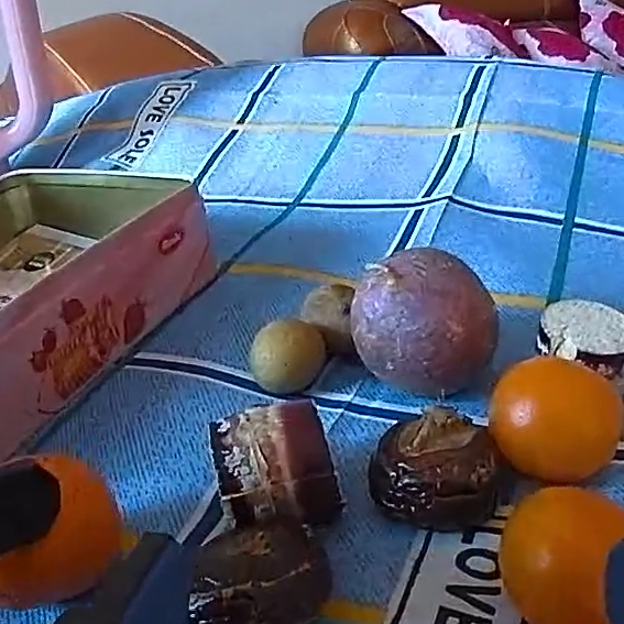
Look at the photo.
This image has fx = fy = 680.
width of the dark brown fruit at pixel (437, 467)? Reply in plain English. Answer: Probably around 3.5 cm.
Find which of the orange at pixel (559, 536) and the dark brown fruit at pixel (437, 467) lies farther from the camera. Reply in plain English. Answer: The more distant is the dark brown fruit.
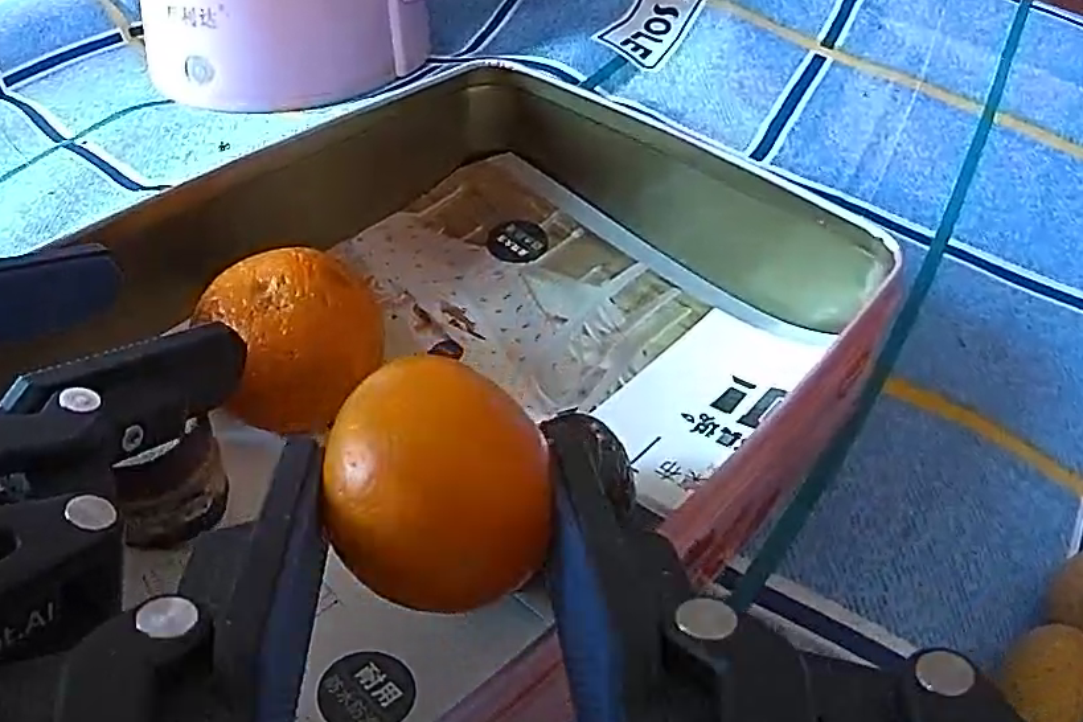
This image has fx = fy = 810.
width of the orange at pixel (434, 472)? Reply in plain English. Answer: Probably around 3.1 cm.
